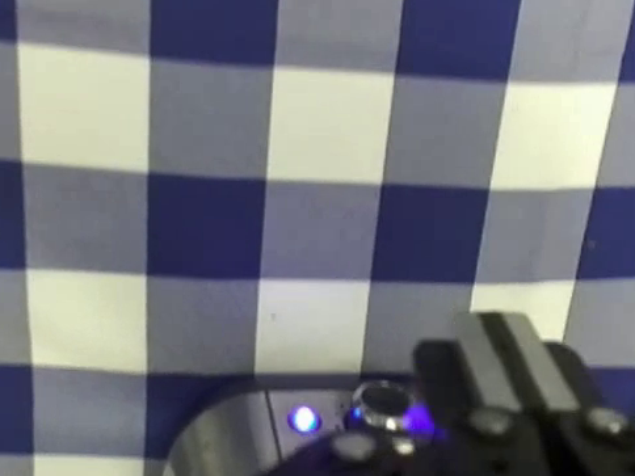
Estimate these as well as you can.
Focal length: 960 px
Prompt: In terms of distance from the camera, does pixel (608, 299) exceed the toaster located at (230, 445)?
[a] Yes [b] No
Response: a

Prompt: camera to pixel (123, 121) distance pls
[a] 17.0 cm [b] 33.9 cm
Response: b

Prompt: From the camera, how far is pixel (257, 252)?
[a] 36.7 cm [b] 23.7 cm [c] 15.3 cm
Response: a

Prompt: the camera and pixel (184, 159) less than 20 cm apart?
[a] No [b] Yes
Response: a

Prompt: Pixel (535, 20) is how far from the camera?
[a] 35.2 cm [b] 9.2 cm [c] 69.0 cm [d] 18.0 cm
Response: a

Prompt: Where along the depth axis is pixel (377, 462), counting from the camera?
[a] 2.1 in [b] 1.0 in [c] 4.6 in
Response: c

